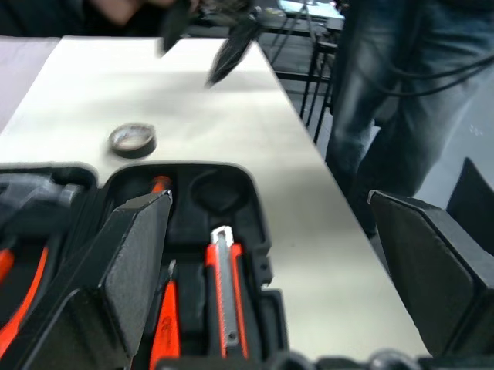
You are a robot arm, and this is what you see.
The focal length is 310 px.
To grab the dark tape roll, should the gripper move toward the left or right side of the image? Left.
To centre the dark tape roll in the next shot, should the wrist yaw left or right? Left.
